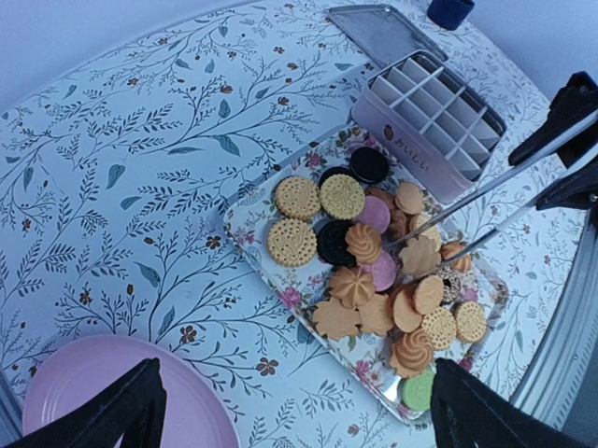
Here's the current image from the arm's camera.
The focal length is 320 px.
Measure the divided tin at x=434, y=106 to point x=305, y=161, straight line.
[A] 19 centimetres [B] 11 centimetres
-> [A]
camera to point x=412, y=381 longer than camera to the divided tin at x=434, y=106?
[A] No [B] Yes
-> [A]
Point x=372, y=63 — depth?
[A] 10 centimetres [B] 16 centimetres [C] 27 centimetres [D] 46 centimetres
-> [D]
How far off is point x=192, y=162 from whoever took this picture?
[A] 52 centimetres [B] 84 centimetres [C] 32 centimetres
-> [C]
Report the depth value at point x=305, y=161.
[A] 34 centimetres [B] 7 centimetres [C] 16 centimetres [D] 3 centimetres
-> [A]
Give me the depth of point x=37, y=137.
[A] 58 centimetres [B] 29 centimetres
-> [B]
